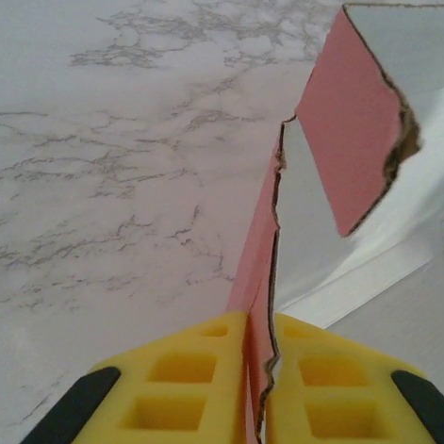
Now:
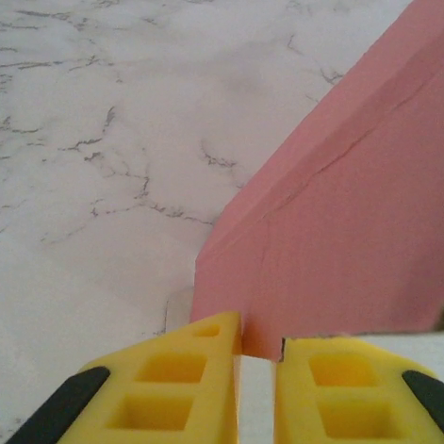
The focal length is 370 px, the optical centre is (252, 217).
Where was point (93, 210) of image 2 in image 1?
[187, 280]
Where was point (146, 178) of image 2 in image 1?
[221, 257]
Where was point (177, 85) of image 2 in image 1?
[240, 186]
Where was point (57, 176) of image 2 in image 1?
[164, 256]
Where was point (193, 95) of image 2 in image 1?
[251, 194]
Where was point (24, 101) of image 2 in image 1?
[142, 204]
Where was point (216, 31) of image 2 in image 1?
[266, 142]
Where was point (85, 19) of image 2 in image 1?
[178, 141]
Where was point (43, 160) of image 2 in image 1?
[155, 245]
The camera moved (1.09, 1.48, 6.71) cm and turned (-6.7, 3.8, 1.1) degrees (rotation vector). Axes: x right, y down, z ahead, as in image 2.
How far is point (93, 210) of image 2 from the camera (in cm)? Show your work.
Match in image 1: (187, 280)
Lens distortion: small
With the camera's turn undone = (187, 280) rotated by (6.7, -3.8, -1.1) degrees = (163, 238)
Disparity in x = 163 - 93 = 70 px
Pixels from centre = 163 - 252 = -89 px
Depth = (focal length * move right - pixels from centre * move ahead) / disparity = (370 * 1.09 - (-89) * 6.71) / 70 = (403.3 - (-597.19)) / 70 = 1000.49 / 70 = 14.3 cm
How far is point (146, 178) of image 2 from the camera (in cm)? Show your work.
Match in image 1: (221, 257)
Lens distortion: small
With the camera's turn undone = (221, 257) rotated by (6.7, -3.8, -1.1) degrees = (197, 215)
Disparity in x = 197 - 146 = 51 px
Pixels from centre = 197 - 252 = -55 px
Depth = (focal length * move right - pixels from centre * move ahead) / disparity = (370 * 1.09 - (-55) * 6.71) / 51 = (403.3 - (-369.05)) / 51 = 772.35 / 51 = 15.1 cm
